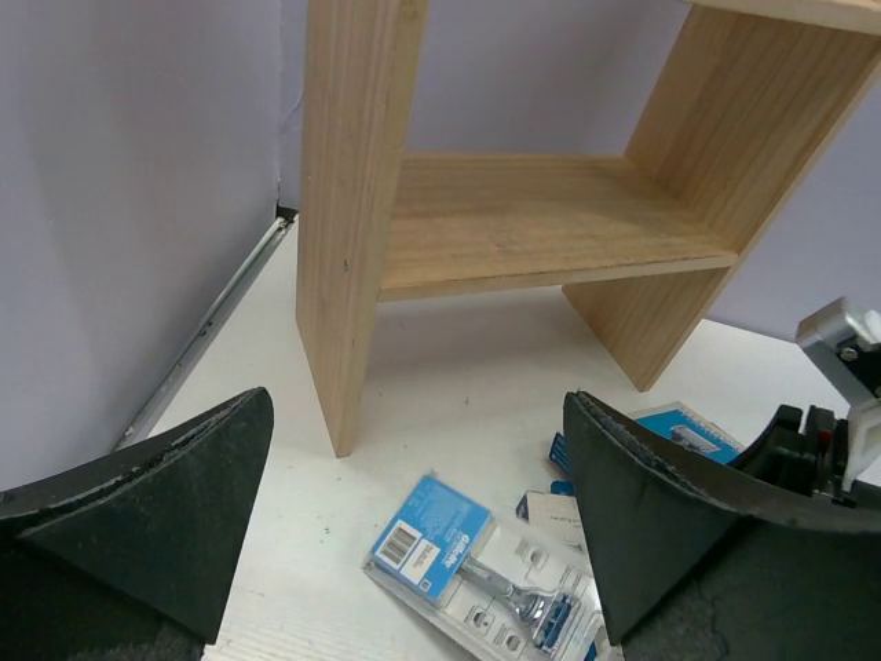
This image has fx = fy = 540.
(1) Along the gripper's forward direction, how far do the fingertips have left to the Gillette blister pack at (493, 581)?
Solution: 4.1cm
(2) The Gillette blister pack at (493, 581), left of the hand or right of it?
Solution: Right
